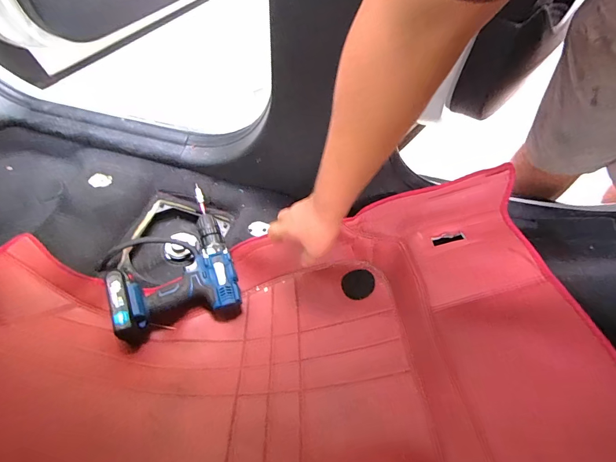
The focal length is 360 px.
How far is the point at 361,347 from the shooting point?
0.552 meters

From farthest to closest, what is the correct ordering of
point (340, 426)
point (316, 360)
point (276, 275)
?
point (276, 275), point (316, 360), point (340, 426)

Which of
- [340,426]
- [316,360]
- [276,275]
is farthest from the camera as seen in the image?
[276,275]

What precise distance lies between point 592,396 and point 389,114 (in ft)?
1.246

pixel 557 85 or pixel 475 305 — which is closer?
pixel 475 305

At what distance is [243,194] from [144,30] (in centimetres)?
80.6

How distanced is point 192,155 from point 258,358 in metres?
0.439

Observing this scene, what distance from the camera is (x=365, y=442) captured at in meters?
0.459

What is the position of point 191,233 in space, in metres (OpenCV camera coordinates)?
(-0.253, 0.006, 0.776)

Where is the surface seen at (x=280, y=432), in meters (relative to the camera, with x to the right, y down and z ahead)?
(-0.038, 0.278, 0.495)

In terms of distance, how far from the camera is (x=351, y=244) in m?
0.649

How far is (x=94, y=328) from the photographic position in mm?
608

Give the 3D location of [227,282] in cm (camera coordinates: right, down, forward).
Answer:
(-14.1, 9.1, 63.0)

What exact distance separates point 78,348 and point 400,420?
503 millimetres

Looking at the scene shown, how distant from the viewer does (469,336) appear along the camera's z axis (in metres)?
0.492

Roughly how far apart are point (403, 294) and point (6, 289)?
0.639 meters

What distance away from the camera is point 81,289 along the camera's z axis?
0.635 m

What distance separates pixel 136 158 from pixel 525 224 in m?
0.783

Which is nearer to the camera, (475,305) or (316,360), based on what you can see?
(475,305)

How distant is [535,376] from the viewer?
435mm

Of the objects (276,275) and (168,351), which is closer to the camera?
(168,351)

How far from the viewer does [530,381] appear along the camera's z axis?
43.6 centimetres

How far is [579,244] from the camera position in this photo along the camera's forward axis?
1.845 feet
